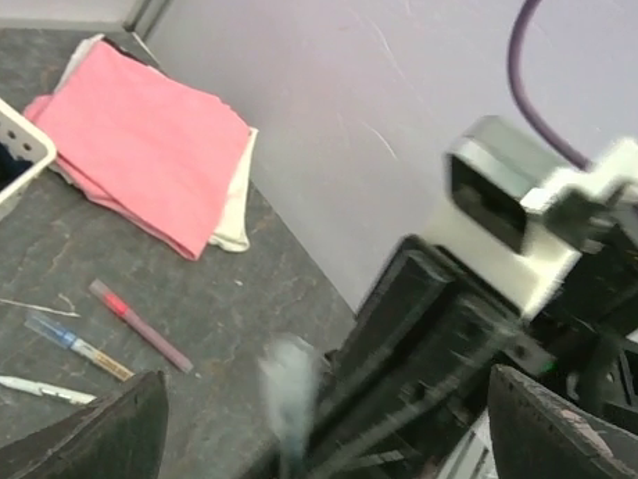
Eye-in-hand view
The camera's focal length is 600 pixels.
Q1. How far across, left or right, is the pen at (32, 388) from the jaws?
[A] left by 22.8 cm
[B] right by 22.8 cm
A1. [A]

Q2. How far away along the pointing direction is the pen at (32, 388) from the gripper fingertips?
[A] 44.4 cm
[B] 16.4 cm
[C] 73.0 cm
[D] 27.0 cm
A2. [B]

